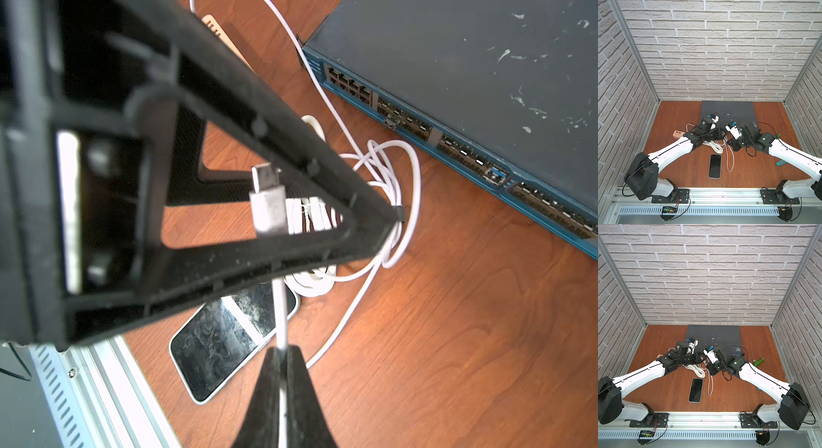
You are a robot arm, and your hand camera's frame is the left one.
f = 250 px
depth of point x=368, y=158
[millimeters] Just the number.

252

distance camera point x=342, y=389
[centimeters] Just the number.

23.3

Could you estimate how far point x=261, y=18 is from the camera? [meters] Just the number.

0.362

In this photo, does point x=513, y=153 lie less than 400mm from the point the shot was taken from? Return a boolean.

true

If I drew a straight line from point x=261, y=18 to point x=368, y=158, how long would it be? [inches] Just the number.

10.8

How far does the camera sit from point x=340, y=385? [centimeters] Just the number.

23.4

